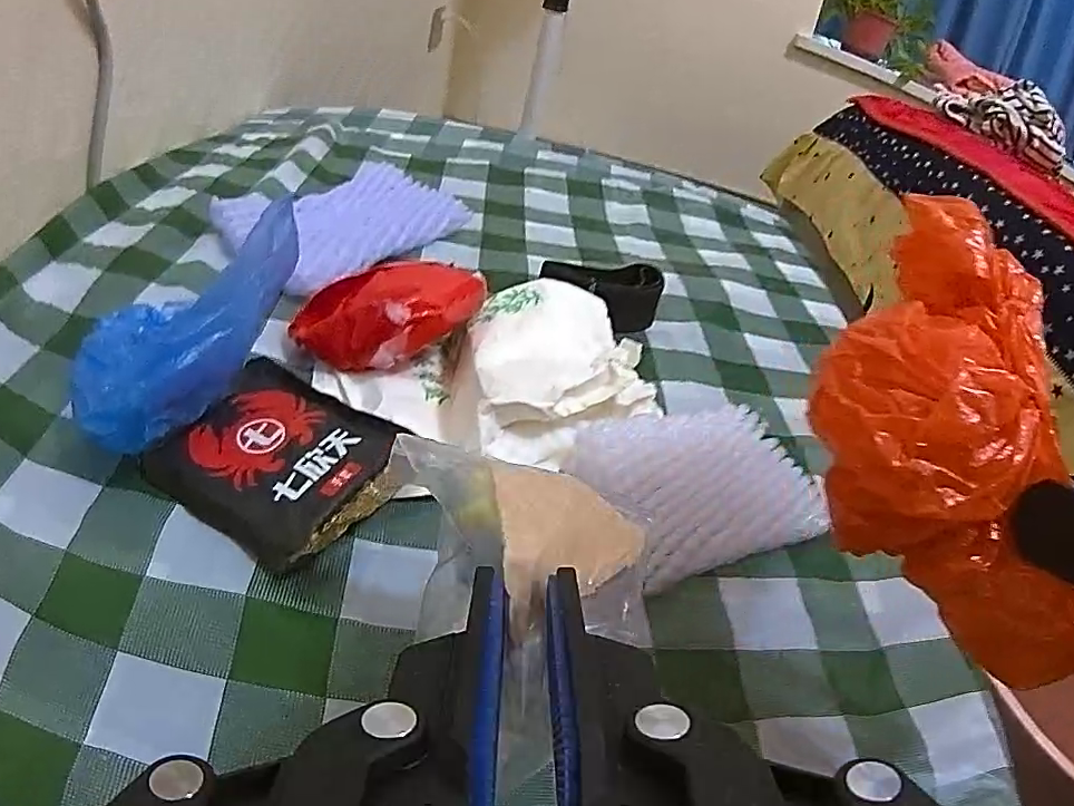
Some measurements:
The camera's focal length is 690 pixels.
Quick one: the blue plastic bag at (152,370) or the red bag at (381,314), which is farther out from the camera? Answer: the red bag
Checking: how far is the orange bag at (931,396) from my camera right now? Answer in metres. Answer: 0.128 metres
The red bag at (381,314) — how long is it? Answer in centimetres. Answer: 7.8 centimetres
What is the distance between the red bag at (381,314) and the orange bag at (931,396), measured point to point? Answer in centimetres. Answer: 18.7 centimetres
